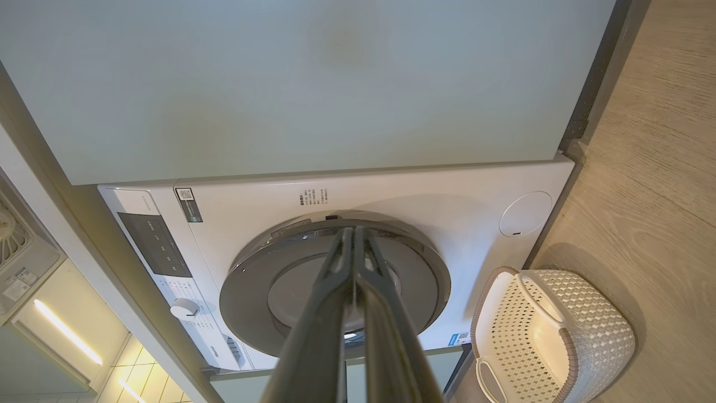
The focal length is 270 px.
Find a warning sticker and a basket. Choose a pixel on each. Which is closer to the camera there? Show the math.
Warning sticker: pixel (461, 337), depth ≈ 78.2 cm
Basket: pixel (560, 368), depth ≈ 56.5 cm
Depths: 56.5 < 78.2
Closer to the camera: basket
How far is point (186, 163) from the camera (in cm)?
38.5
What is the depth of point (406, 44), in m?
0.345
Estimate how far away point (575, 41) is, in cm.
36.8
